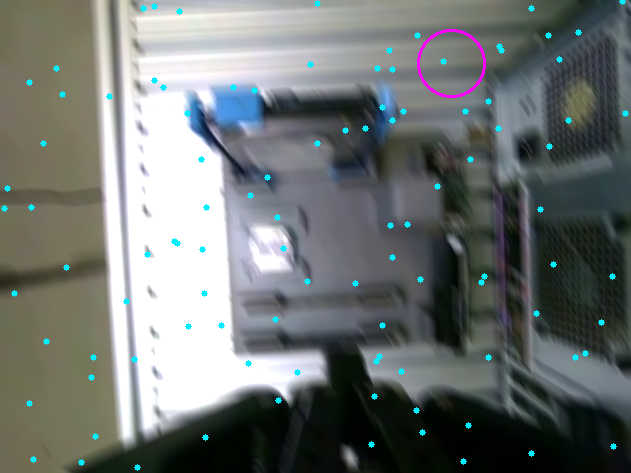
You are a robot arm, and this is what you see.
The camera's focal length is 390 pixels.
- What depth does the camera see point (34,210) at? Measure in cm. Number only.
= 118.2
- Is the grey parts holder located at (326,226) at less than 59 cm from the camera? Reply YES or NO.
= YES
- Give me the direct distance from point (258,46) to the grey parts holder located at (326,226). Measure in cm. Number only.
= 18.5
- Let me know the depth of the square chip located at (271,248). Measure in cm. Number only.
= 35.8
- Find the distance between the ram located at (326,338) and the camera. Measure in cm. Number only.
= 37.0
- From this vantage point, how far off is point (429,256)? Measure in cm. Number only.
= 36.9
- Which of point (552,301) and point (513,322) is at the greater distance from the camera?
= point (513,322)
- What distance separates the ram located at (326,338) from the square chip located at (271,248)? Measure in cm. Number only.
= 10.0
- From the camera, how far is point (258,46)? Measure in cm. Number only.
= 37.3
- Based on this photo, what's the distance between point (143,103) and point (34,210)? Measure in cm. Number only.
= 106.9
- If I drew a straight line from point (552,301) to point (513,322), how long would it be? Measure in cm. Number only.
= 6.0
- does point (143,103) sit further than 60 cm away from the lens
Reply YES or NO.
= NO
